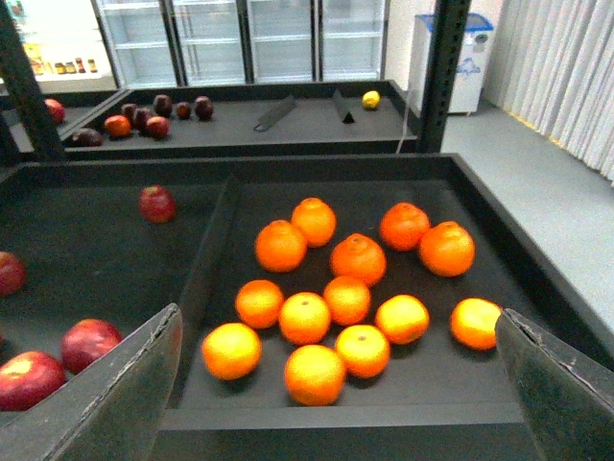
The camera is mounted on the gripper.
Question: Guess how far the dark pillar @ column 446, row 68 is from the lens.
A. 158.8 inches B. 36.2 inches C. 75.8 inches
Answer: B

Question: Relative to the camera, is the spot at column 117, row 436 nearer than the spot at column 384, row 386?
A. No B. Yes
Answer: B

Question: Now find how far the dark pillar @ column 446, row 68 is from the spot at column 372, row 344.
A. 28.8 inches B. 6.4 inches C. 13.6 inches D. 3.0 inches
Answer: A

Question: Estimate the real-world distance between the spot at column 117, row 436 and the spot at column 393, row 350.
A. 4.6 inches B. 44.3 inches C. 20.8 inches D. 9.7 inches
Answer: C

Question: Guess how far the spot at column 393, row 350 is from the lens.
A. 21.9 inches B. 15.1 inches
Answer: A

